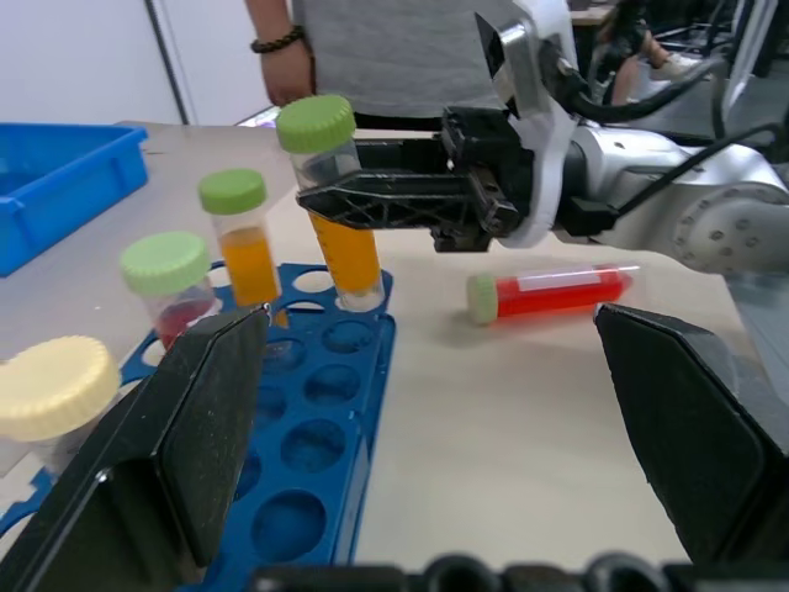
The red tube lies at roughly 0.316 m from the camera.
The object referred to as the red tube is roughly 0.109 m long.
